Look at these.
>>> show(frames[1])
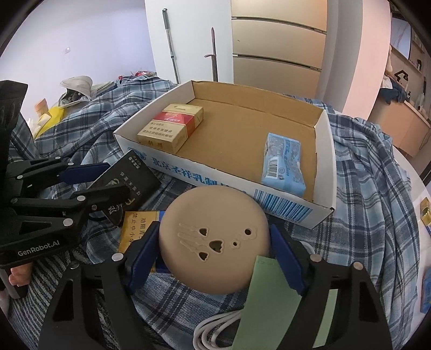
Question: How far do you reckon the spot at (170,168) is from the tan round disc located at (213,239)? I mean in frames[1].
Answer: I get 87 mm.

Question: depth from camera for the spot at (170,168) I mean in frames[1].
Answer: Approximately 160 mm.

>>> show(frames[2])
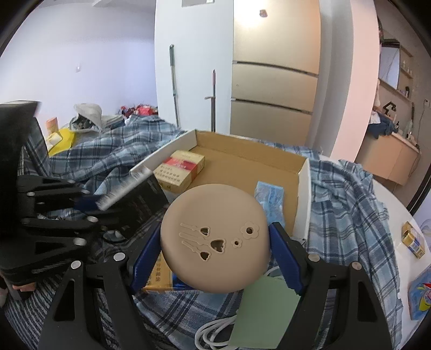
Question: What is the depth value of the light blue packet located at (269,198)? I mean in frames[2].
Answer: About 204 mm.

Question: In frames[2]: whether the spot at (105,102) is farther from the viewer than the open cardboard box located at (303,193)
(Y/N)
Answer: Y.

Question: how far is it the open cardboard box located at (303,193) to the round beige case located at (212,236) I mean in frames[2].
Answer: Roughly 174 mm.

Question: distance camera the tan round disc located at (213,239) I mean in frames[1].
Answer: I'd say 103 mm.

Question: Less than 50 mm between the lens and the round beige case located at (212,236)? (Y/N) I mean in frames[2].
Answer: N.

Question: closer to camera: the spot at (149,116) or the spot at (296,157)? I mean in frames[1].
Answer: The spot at (296,157) is nearer.

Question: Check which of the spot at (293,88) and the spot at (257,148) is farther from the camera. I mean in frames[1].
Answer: I'd go with the spot at (293,88).

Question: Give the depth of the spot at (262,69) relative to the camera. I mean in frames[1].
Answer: Depth: 773 mm.

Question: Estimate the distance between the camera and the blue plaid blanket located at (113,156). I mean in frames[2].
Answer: 288 mm.

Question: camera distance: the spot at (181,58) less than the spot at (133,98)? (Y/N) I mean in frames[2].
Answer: Y.

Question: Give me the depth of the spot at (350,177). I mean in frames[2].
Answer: It's about 219 mm away.

